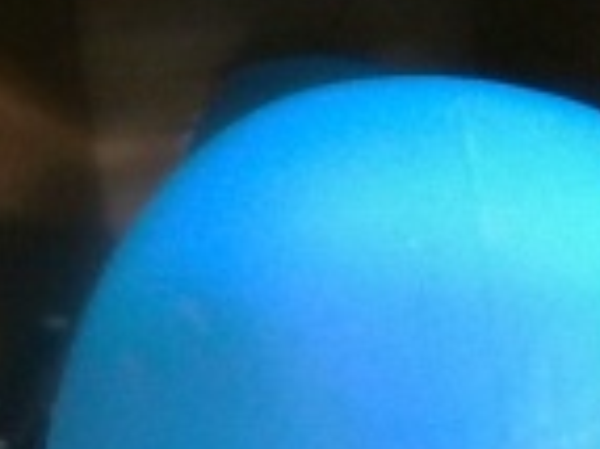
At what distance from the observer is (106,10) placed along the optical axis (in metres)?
0.21

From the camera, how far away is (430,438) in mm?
66

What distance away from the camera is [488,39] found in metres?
0.20

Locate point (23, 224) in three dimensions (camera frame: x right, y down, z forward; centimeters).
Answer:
(-4.6, 0.0, 15.0)

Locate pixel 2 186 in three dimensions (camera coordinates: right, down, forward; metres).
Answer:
(-0.047, -0.006, 0.141)

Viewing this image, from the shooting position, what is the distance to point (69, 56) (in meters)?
0.20

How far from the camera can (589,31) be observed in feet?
0.47

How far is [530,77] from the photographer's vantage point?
173 millimetres

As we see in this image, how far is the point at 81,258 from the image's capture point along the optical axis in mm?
189

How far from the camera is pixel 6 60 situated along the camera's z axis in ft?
0.50

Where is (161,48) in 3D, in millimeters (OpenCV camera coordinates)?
(-32, -40, 211)

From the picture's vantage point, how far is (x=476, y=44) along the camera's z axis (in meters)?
0.21
